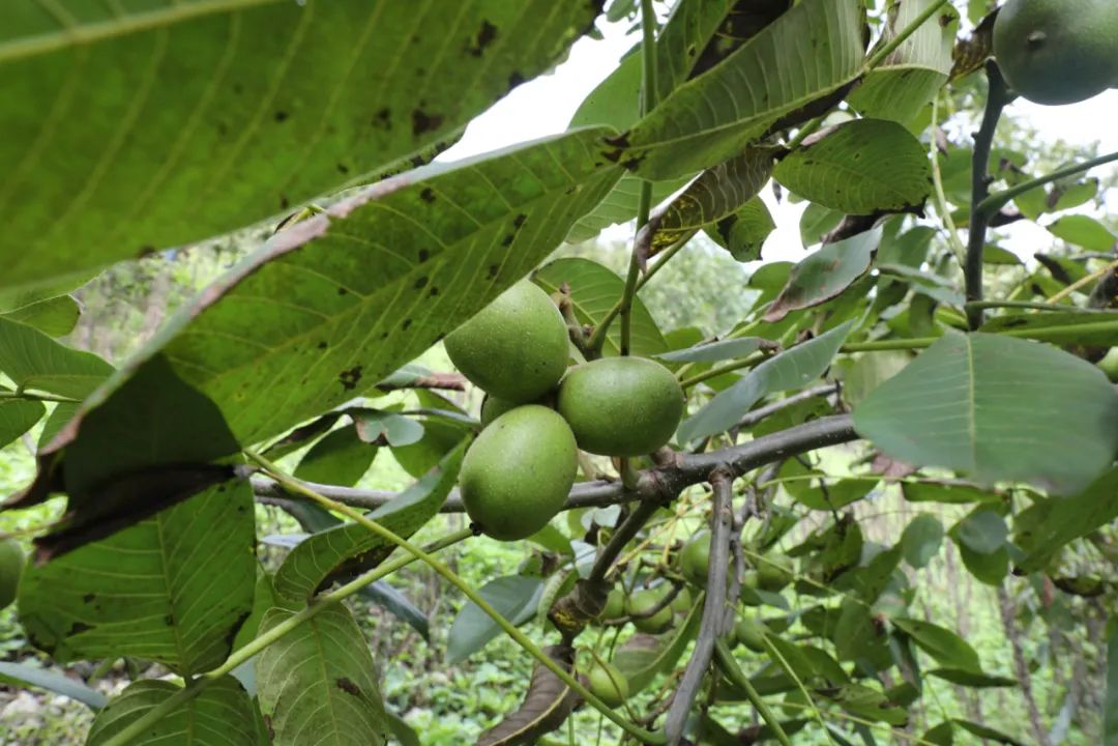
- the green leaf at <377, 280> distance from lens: 247 mm
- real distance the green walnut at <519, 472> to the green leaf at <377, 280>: 112 mm
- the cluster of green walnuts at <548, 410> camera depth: 360 mm
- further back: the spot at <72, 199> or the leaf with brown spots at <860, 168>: the leaf with brown spots at <860, 168>
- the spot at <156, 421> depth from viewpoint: 227 mm
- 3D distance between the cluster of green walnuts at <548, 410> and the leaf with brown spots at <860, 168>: 157 mm
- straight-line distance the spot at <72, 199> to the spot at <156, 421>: 61 mm
